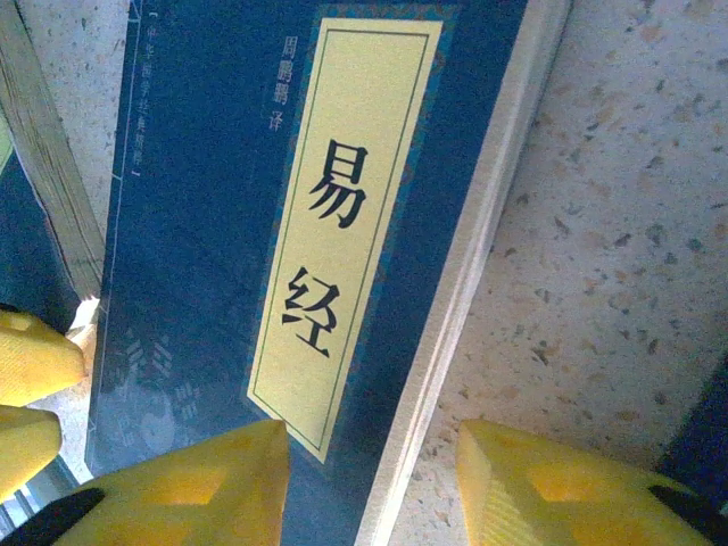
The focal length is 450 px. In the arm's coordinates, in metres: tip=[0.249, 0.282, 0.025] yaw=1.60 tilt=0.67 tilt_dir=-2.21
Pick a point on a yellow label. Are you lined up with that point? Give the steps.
Yellow label: at (341, 228)
Going straight down, the gripper lands at: (372, 442)
Gap right in the picture ≈ -0.006 m
Gap up in the picture ≈ 0.044 m
Picture right, in the arm's axes = (cos(yaw), sin(yaw)) = (cos(1.60), sin(1.60)) = (-0.029, 1.000)
Picture up, in the arm's axes = (-sin(yaw), cos(yaw)) = (-1.000, -0.029)
Move = gap right × picture right + gap up × picture up = -0.006 × (-0.029, 1.000) + 0.044 × (-1.000, -0.029) = (-0.044, -0.007) m
Target = tip + move = (0.249, 0.282) + (-0.044, -0.007) = (0.205, 0.275) m
Distance to move = √((-0.044)² + (-0.007)²) = 0.045 m
Lined up (within 0.02 m)? 0.045 ≥ 0.02, so no
